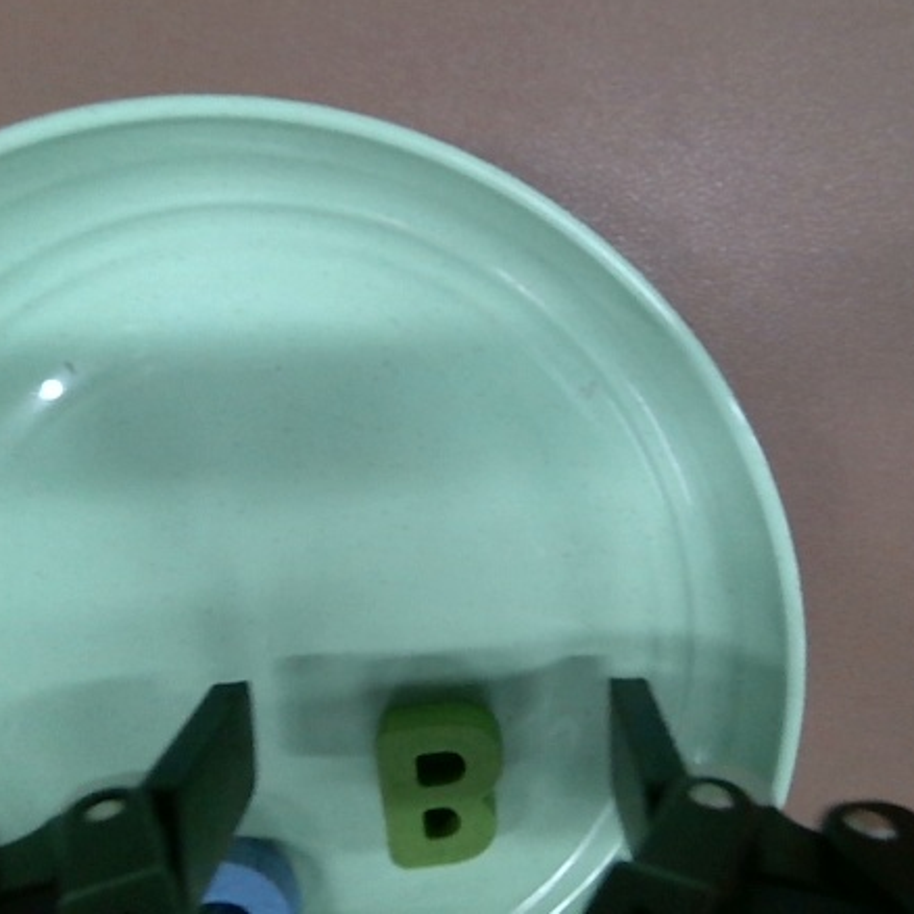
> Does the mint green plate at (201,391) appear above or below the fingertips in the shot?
In the shot, the mint green plate at (201,391) is above the fingertips.
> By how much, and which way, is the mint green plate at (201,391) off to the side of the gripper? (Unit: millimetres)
Centering the tool tip on the mint green plate at (201,391) calls for a sideways translation of 42 mm left.
